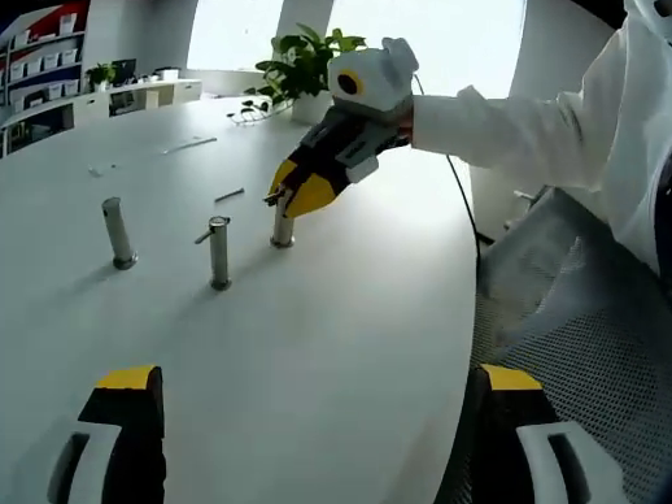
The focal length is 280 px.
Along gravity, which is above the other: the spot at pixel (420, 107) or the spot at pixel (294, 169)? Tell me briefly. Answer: The spot at pixel (420, 107) is higher.
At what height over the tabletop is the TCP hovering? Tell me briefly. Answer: The drop is 5.8 cm.
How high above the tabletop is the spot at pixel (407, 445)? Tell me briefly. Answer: It's 0.0 cm up.
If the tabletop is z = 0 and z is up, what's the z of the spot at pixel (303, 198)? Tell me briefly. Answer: It's 6.4 cm up.
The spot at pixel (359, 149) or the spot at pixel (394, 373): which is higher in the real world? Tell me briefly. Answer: It's the spot at pixel (359, 149).
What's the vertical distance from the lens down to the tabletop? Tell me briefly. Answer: It's 17.2 cm up.
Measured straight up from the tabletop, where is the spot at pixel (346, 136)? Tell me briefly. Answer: It's 11.7 cm up.
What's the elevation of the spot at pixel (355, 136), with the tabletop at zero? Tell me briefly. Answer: Its height is 12.0 cm.
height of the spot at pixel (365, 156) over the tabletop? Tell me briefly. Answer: Its height is 11.0 cm.
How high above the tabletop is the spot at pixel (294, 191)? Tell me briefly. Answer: Its height is 6.6 cm.
